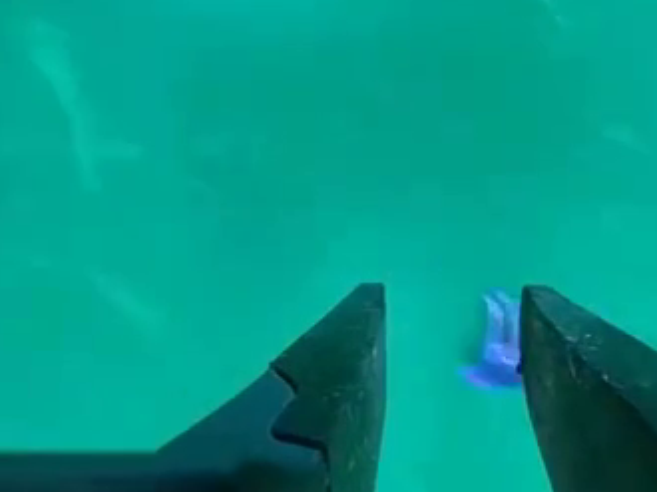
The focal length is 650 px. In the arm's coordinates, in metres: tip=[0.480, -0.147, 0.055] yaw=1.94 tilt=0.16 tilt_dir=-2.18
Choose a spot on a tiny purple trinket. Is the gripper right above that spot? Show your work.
Tiny purple trinket: pixel (492, 375)
Spot straight below the gripper: (471, 248)
Gap right in the picture ≈ 0.006 m
Gap up in the picture ≈ -0.034 m
Picture right, in the arm's axes = (cos(yaw), sin(yaw)) = (cos(1.94), sin(1.94)) = (-0.361, 0.933)
Picture up, in the arm's axes = (-sin(yaw), cos(yaw)) = (-0.933, -0.361)
Move = gap right × picture right + gap up × picture up = 0.006 × (-0.361, 0.933) + (-0.034) × (-0.933, -0.361) = (0.030, 0.018) m
New position = tip + move = (0.480, -0.147) + (0.030, 0.018) = (0.510, -0.129) m
Length of the move = √(0.030² + 0.018²) = 0.035 m
Lined up (within 0.02 m)? 0.035 ≥ 0.02, so no
